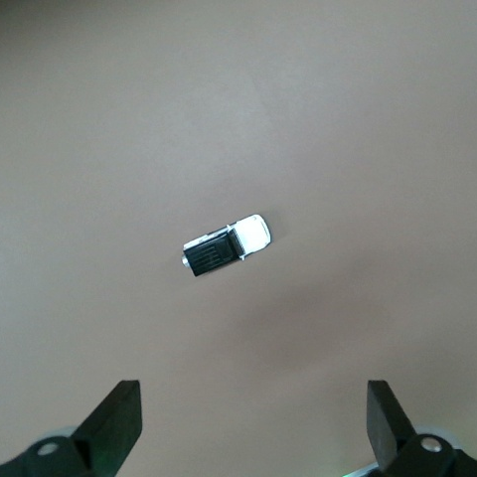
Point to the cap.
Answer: I'd need a view that shows the cap, and this one doesn't.
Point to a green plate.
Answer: No green plate in view, so I can't say.
Any jeep in view?
Answer: yes
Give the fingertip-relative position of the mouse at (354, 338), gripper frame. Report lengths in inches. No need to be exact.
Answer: No mouse in view, so I can't say.
